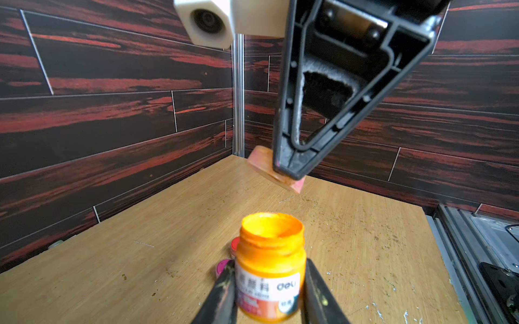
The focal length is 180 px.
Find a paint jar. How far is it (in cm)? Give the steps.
Pixel: (271, 254)
Edges: (235, 266), (305, 269)
Size in pixels = √((305 − 235)² + (269 − 266)²) = 70 px
Actual size ≈ 2.9 cm
Distance from the camera = focal length × actual size ÷ size in pixels = 180 × 2.9 ÷ 70 = 7.5 cm
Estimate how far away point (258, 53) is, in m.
0.642
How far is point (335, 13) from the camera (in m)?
0.080
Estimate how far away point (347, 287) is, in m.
0.311
